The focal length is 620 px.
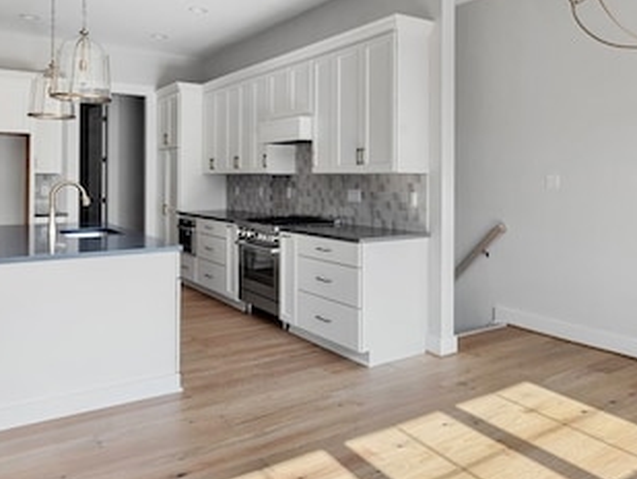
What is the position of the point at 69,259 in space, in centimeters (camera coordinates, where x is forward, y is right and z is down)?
(336, -124, 10)

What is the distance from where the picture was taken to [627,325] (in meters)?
4.01

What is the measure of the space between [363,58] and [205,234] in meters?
2.87

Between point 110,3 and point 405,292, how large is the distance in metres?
3.84

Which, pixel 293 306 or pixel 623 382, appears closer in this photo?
pixel 623 382

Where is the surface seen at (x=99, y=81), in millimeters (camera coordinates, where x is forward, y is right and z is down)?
(3802, -1232, -912)

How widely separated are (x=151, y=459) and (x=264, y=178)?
14.5 feet

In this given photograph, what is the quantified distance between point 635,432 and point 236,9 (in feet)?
16.2

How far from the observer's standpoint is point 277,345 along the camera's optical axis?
4677 millimetres

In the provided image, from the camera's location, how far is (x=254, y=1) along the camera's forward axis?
565 cm

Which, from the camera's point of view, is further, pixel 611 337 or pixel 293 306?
pixel 293 306

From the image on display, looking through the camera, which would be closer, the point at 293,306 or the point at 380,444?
the point at 380,444

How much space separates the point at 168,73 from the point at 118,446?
236 inches

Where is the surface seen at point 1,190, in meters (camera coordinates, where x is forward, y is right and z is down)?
(7.52, -3.48, -0.54)

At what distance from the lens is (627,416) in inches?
119

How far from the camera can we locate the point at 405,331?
4.24 m

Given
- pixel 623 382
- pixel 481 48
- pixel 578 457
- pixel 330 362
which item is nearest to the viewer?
pixel 578 457

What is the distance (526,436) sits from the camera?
2851 mm

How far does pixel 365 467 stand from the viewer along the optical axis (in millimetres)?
2640

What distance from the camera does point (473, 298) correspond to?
17.8 feet

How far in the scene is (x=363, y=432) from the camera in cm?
302

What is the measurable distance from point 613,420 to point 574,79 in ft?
8.19

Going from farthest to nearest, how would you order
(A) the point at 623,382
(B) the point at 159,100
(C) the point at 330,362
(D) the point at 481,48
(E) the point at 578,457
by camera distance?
(B) the point at 159,100 → (D) the point at 481,48 → (C) the point at 330,362 → (A) the point at 623,382 → (E) the point at 578,457
